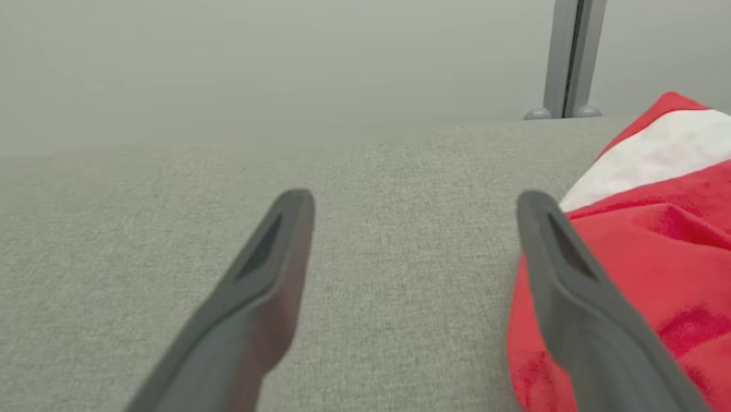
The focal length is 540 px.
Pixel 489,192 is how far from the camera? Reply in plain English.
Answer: The camera is separated from pixel 489,192 by 32.3 cm.
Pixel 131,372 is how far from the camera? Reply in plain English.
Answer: The camera is separated from pixel 131,372 by 23.5 cm.
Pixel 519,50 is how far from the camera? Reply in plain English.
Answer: The camera is separated from pixel 519,50 by 67.2 cm.
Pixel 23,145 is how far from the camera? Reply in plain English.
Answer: The camera is separated from pixel 23,145 by 76.3 cm.
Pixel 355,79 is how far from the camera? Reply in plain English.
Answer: The camera is separated from pixel 355,79 by 70.0 cm.
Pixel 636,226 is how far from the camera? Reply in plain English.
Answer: The camera is separated from pixel 636,226 by 22.0 cm.
